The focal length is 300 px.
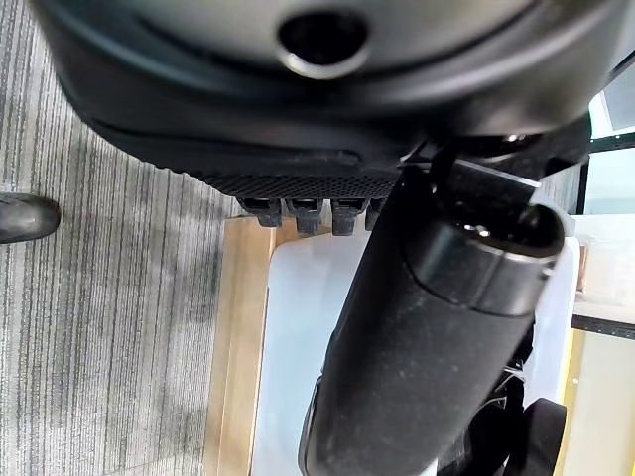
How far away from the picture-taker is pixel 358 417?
0.08m

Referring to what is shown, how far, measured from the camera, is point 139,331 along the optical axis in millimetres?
508

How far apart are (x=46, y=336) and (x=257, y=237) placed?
0.34 metres

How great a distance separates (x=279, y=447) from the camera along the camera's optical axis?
1.326ft

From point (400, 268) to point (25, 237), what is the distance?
55.9 centimetres

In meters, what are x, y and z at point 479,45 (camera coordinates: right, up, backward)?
(0.021, 0.029, -0.042)

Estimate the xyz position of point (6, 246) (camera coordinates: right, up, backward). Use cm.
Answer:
(-44.7, 0.8, -40.4)

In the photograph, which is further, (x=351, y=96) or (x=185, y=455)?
(x=185, y=455)

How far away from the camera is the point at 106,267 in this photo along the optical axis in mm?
473

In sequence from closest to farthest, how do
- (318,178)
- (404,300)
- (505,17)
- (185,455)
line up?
(505,17) → (404,300) → (318,178) → (185,455)

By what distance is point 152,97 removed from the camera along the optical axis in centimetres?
5.0

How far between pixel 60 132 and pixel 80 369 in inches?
14.08

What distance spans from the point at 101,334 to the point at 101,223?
17.7cm

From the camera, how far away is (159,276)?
20.36 inches

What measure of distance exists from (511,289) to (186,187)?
0.57 metres

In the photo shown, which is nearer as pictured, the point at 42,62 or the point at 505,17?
the point at 505,17

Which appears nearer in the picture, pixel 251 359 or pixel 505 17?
pixel 505 17

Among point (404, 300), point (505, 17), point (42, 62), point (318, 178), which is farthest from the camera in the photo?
point (42, 62)

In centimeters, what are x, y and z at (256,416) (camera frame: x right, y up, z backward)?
(-11.7, -25.4, -46.2)

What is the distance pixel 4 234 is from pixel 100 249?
0.357ft

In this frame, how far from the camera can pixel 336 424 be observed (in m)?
0.08

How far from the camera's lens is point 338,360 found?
0.269 feet

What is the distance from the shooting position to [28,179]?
1.342ft
